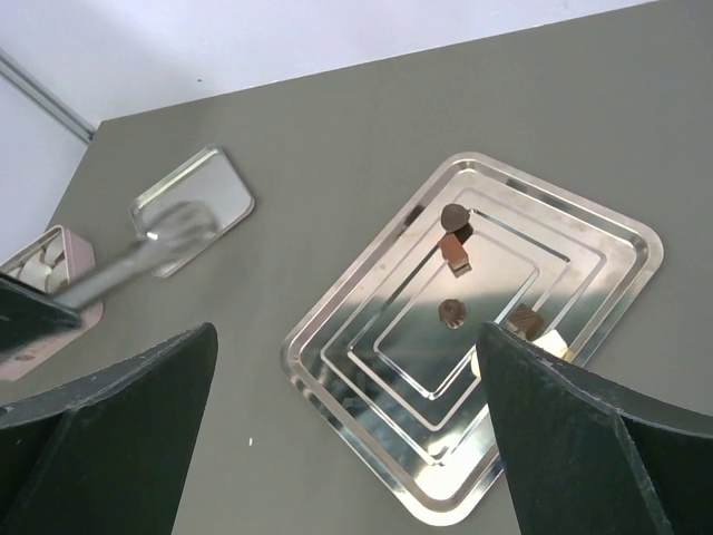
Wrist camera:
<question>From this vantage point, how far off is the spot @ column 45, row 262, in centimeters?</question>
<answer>69.8</answer>
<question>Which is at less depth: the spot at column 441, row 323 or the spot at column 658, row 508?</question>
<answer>spot at column 658, row 508</answer>
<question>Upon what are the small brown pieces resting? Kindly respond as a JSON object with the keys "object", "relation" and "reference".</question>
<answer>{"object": "small brown pieces", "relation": "on", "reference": "large silver tray"}</answer>
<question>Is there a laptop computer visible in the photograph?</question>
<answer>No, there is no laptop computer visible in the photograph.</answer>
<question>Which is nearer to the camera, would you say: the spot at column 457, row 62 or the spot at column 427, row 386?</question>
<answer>spot at column 427, row 386</answer>
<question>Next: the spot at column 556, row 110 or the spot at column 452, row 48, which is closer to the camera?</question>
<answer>spot at column 556, row 110</answer>
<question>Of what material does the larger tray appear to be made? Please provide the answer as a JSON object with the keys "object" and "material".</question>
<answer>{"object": "larger tray", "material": "metal"}</answer>
